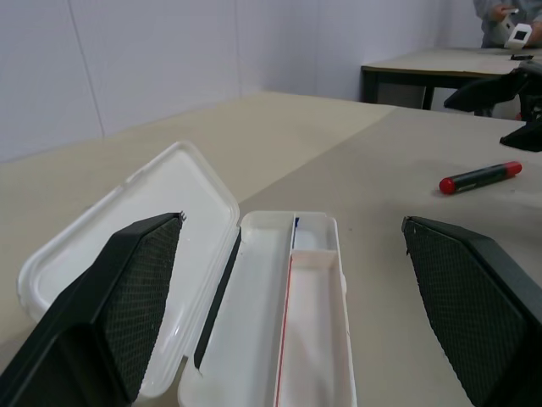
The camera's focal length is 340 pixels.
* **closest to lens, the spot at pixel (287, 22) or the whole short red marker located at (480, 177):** whole short red marker located at (480, 177)
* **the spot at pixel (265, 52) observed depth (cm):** 83.8
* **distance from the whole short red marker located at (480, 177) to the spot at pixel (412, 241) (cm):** 32.3
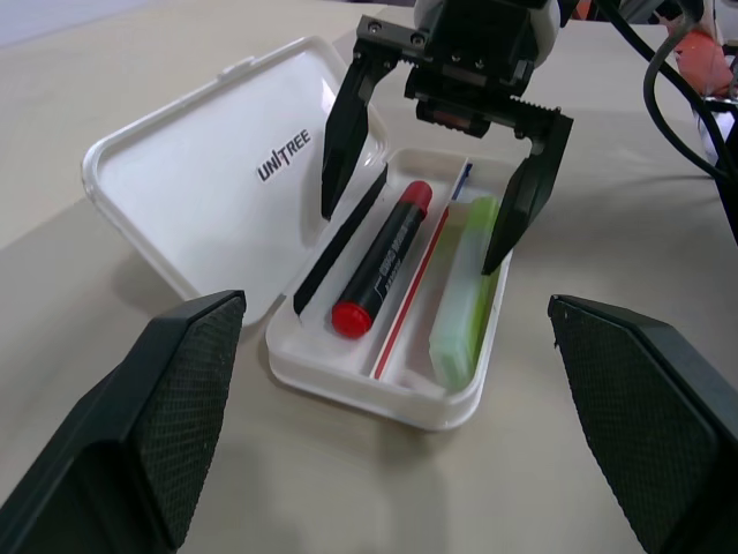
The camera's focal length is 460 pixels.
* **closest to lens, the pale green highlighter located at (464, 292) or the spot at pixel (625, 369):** spot at pixel (625, 369)
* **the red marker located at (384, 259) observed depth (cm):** 22.1
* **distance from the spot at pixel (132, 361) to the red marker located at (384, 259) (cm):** 16.1
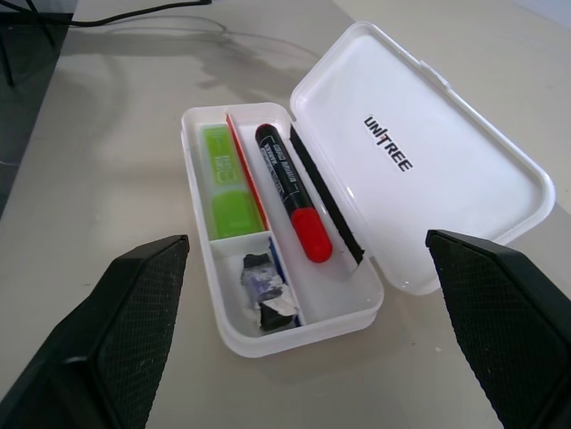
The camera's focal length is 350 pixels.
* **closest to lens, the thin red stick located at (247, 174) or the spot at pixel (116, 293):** spot at pixel (116, 293)
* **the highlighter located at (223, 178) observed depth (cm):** 24.3
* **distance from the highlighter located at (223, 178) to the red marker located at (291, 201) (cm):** 5.1
